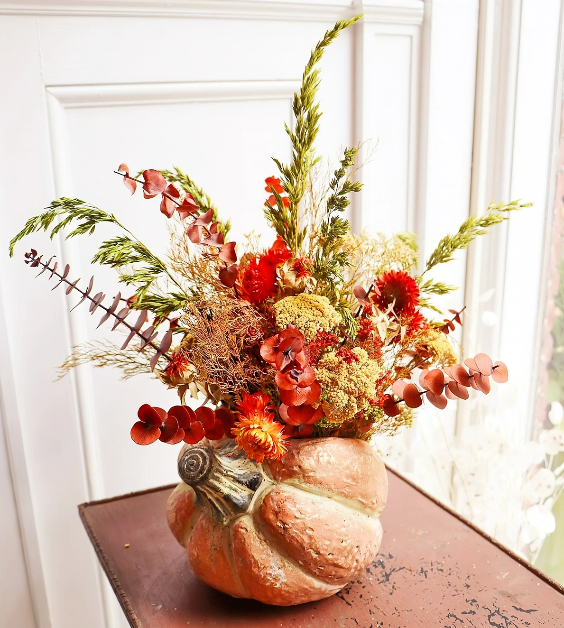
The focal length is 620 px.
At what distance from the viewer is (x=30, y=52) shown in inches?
38.3

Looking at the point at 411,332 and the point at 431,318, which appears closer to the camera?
the point at 411,332

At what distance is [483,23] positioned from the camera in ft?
4.25

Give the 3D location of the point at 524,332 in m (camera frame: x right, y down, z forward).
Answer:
(0.57, 0.04, 1.45)

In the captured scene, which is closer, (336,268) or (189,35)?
(336,268)

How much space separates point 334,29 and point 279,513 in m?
0.57

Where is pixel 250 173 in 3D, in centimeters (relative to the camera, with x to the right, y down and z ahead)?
(-6, -27, 120)

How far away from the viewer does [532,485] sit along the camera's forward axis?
1368mm

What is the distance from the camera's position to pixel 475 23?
130cm

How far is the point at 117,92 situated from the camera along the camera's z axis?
1039 millimetres

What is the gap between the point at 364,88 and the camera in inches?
48.4

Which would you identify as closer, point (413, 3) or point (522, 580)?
point (522, 580)

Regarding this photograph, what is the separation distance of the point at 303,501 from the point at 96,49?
79cm

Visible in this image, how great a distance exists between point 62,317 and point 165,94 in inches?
16.9

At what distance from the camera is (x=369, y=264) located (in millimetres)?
844

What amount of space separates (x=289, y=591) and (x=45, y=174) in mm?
743

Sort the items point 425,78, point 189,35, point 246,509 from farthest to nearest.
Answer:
point 425,78 → point 189,35 → point 246,509

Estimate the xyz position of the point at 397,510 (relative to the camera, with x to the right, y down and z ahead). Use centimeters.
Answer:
(19, 32, 102)

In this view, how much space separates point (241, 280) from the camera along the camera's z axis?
2.54 ft

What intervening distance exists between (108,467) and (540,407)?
39.2 inches

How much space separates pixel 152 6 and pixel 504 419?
110cm

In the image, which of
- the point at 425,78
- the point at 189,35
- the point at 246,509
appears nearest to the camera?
the point at 246,509

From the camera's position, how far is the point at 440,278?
1.40 metres
